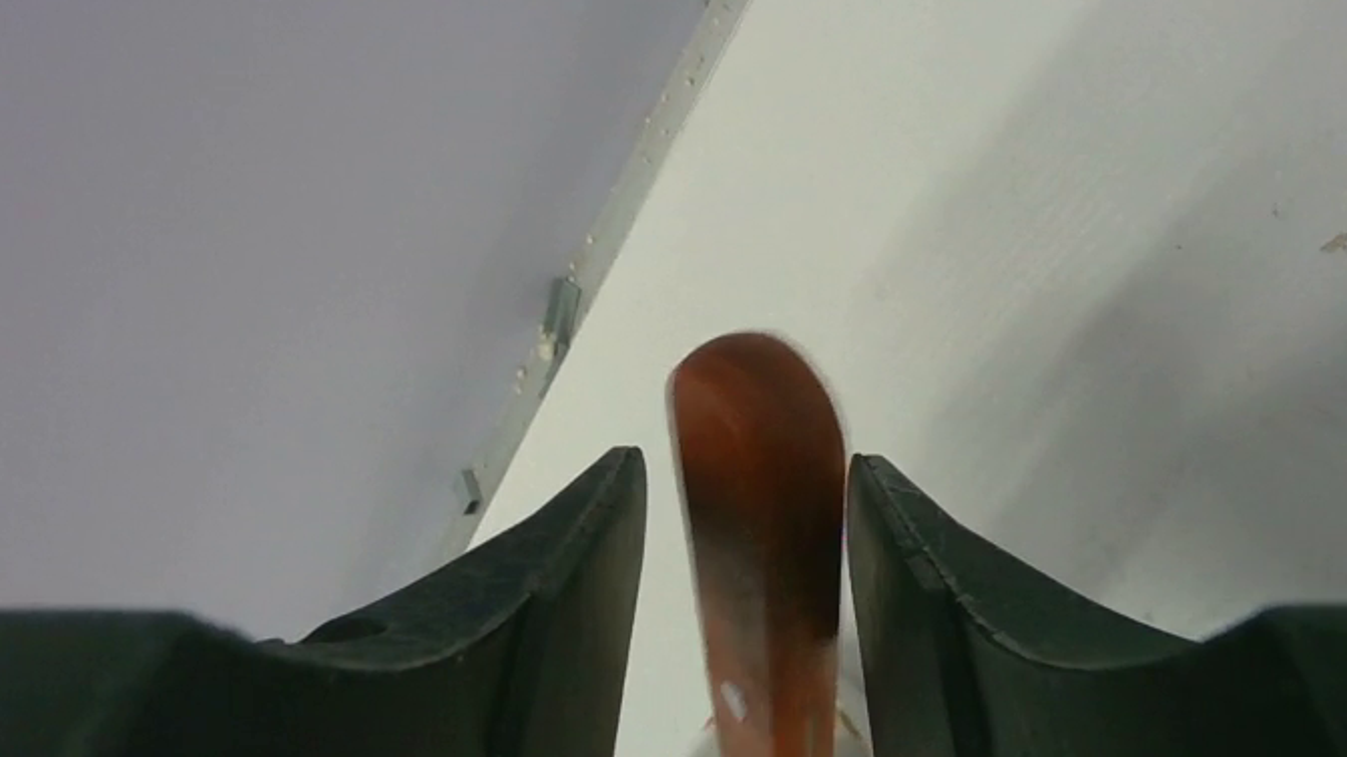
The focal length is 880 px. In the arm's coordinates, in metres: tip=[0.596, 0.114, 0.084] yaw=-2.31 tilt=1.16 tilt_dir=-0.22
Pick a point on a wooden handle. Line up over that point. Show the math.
Wooden handle: at (757, 567)
Going straight down, the gripper lands at: (978, 454)
Offset right in the image ≈ 0.013 m, ignoring height (the point only appears left of the landing spot because of the viewpoint)
Offset up in the image ≈ -0.014 m
Image right, in the arm's axes = (cos(yaw), sin(yaw)) = (cos(-2.31), sin(-2.31)) = (-0.674, -0.739)
Image up, in the arm's axes = (-sin(yaw), cos(yaw)) = (0.739, -0.674)
Move = offset right · image right + offset up · image up = 0.013 · (-0.674, -0.739) + (-0.014) · (0.739, -0.674) = (-0.019, 0.000) m
Target = tip + move = (0.596, 0.114) + (-0.019, 0.000) = (0.577, 0.114) m
Length of the move = √((-0.019)² + 0.000²) = 0.019 m
Lined up before moving (within 0.02 m)? 0.019 < 0.02, so yes
